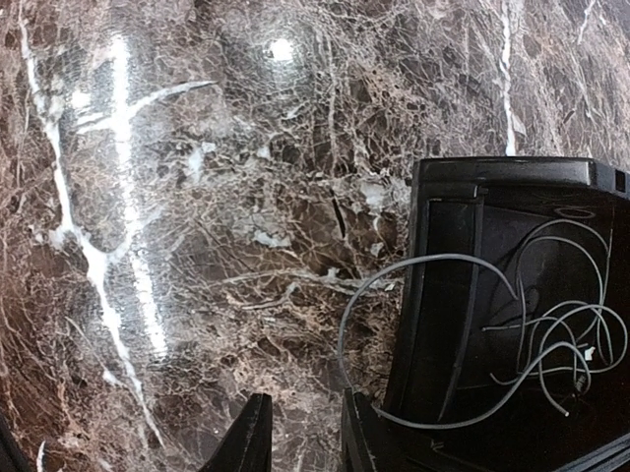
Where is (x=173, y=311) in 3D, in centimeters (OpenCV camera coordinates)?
(-6.0, 3.4, 14.2)

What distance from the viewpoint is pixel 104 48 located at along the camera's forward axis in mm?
131

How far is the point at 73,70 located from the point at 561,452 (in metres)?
0.285

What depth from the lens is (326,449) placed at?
0.153 meters

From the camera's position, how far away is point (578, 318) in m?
0.161

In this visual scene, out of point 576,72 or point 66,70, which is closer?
point 66,70

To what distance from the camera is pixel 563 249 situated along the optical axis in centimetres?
15.6

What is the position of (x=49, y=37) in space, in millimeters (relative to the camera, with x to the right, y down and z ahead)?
(-141, -110, 126)

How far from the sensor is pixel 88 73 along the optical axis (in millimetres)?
131

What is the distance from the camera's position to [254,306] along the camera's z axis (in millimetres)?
146

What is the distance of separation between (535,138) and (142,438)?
0.891 ft

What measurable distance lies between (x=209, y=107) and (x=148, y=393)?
5.52 inches

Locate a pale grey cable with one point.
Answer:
[554, 321]

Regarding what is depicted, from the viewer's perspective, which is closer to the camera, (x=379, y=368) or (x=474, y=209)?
(x=474, y=209)

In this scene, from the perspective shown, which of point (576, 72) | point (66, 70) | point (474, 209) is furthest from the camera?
point (576, 72)

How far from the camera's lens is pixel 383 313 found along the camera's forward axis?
15.1cm

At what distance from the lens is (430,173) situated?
0.376 ft

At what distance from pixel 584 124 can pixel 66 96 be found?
0.991ft
